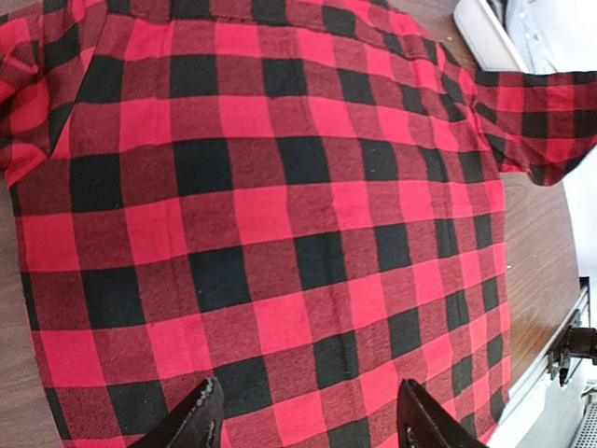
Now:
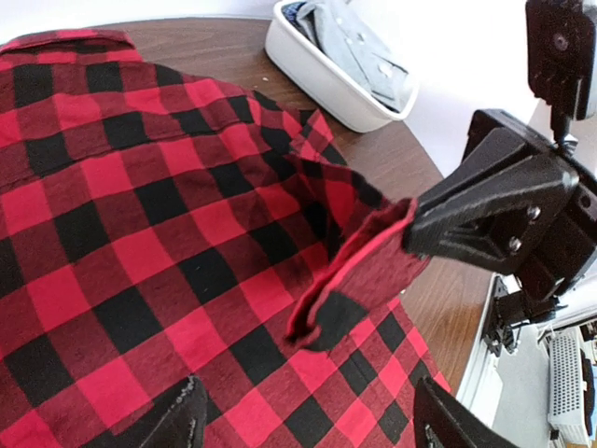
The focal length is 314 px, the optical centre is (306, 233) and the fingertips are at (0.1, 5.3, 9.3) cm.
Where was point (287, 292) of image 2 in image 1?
[432, 208]
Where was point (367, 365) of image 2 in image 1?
[465, 309]
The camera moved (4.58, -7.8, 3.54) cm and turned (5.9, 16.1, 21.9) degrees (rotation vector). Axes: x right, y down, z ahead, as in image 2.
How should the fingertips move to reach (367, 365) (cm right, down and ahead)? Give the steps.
Same point in image 1: (465, 309)
Lens distortion: too large to triangulate
Depth ≈ 31.1 cm
Right of the camera ≈ 6.6 cm
Down from the camera ≈ 14.1 cm
Offset = (right, down, depth) - fingertips = (6.6, 14.1, 31.1) - (0.1, 5.3, 9.3) = (6.5, 8.8, 21.8) cm
If I closed now, would that point be between the fingertips? no
